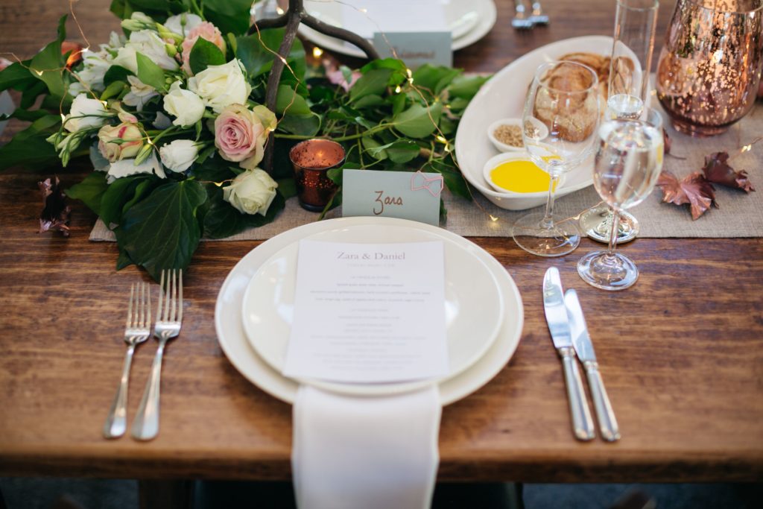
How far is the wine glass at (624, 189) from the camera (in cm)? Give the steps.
Endpoints: (634, 119), (605, 290)
Actual size ≈ 21.2 cm
Size in pixels = √((634 − 605)² + (290 − 119)²) = 173 px
Focal length ≈ 650 px
Depth = focal length × actual size ÷ size in pixels = 650 × 21.2 ÷ 173 = 79.7 cm
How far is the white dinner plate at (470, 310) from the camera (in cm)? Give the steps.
Endpoints: (214, 309), (523, 312)
Actual size ≈ 37.5 cm
Size in pixels = √((523 − 214)² + (312 − 309)²) = 309 px
Depth = focal length × actual size ÷ size in pixels = 650 × 37.5 ÷ 309 = 78.9 cm
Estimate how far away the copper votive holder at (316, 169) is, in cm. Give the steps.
Endpoints: (317, 138), (317, 212)
Actual size ≈ 12.0 cm
Size in pixels = 212 − 138 = 74 px
Depth = focal length × actual size ÷ size in pixels = 650 × 12.0 ÷ 74 = 105.4 cm
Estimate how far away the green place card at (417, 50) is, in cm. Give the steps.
Endpoints: (375, 50), (451, 48)
Actual size ≈ 16.3 cm
Size in pixels = √((451 − 375)² + (50 − 48)²) = 76 px
Depth = focal length × actual size ÷ size in pixels = 650 × 16.3 ÷ 76 = 139.4 cm
